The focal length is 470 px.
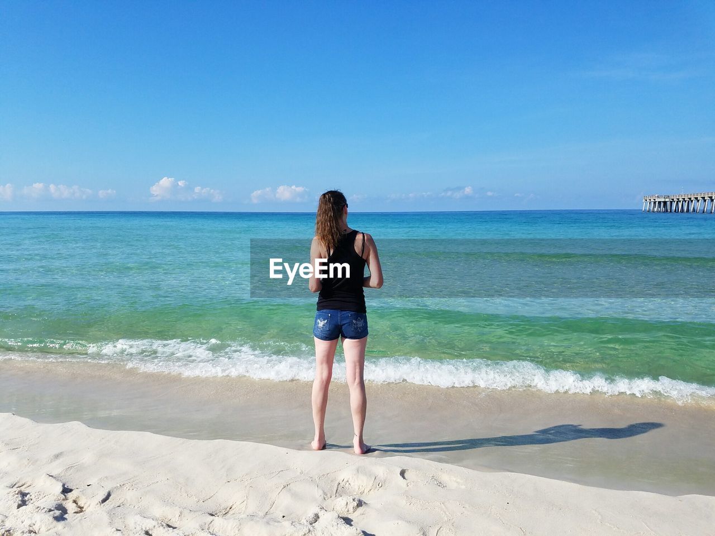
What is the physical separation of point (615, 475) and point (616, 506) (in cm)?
90

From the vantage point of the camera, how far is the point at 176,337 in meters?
8.27

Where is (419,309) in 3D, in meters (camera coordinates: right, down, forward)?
(1.37, 0.92, 10.30)

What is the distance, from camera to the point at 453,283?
560 inches

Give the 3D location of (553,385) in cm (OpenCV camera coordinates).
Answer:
(246, 147, 586)

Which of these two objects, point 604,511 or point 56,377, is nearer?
point 604,511

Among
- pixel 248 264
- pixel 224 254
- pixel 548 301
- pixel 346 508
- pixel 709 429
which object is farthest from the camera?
pixel 224 254

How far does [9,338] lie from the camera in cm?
811

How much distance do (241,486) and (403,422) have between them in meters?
2.08

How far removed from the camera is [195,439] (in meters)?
4.34

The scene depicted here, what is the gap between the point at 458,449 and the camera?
4.19m

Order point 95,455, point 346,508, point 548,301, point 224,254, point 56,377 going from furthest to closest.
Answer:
point 224,254 > point 548,301 > point 56,377 > point 95,455 > point 346,508

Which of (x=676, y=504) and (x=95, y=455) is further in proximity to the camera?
(x=95, y=455)

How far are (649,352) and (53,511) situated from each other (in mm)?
7642

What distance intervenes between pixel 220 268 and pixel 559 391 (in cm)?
1365

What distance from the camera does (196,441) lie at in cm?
386

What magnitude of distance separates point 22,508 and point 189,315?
7.05 m

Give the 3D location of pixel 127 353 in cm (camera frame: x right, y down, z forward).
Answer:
(-362, 134, 733)

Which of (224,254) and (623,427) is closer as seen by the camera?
(623,427)

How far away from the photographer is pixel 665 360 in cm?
680

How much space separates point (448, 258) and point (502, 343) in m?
14.6

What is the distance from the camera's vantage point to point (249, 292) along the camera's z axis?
1245cm

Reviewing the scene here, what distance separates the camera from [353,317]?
12.2ft
